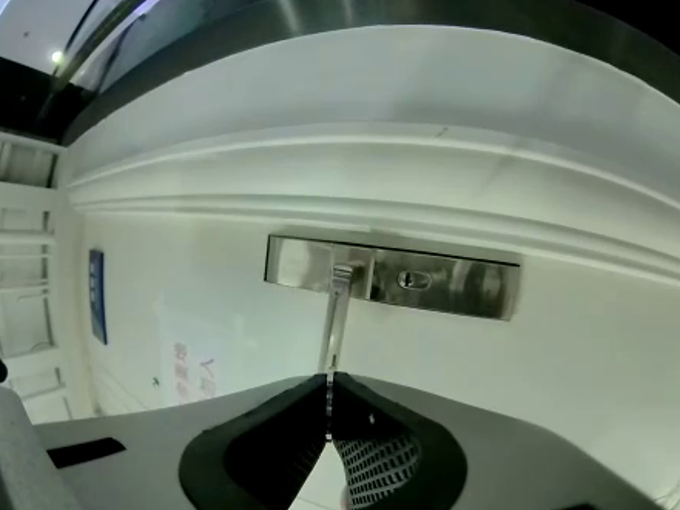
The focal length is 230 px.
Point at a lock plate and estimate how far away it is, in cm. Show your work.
Location: (397, 278)
Opposite edges: (387, 304), (394, 249)
Apparent size = sqrt((394 - 387)^2 + (304 - 249)^2) = 55 px
Real size: about 6.7 cm
Depth = focal length * real size / apparent size = 230 * 6.7 / 55 = 28.0 cm
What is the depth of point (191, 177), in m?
0.331
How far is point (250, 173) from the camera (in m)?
0.291
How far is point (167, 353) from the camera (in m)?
0.430
